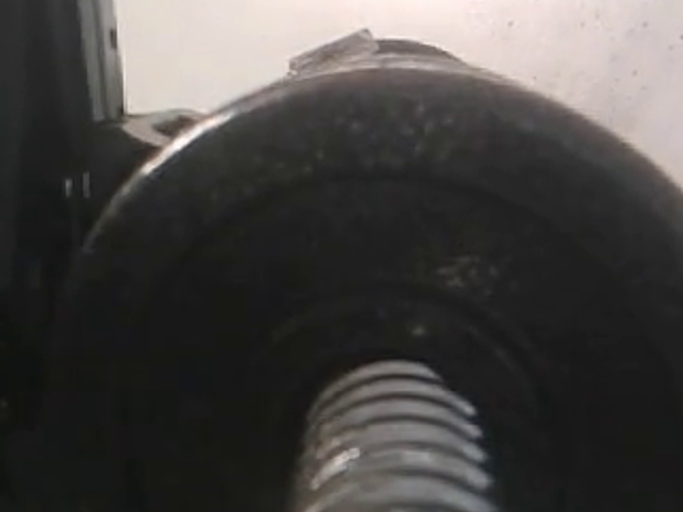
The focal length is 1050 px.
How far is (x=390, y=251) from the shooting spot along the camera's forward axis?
99mm

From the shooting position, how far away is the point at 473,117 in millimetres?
96

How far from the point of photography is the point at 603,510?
103 millimetres

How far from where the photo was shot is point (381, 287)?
99 millimetres

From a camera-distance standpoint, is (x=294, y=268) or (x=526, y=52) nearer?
(x=294, y=268)

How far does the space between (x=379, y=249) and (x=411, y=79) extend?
16mm

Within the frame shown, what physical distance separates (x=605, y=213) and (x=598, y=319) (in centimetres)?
1.0

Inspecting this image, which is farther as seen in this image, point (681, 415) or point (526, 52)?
point (526, 52)

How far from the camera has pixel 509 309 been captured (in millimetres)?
99

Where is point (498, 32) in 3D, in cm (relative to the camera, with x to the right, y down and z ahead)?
(5.7, -8.1, 37.5)

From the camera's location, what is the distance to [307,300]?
3.93 inches

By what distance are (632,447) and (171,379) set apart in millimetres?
44

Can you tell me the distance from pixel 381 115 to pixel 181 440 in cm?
3.7

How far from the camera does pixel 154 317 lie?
0.332ft

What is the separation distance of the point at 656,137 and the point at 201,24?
346 mm

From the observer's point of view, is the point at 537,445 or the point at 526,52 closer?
the point at 537,445

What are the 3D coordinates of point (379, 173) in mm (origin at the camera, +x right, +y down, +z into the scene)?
(4, -8, 97)

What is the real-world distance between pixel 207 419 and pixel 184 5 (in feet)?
1.796

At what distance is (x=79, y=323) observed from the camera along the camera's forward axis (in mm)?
102

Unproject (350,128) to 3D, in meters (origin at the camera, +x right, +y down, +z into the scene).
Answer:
(0.001, -0.012, 0.096)

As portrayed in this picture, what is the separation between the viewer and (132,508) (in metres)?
0.105
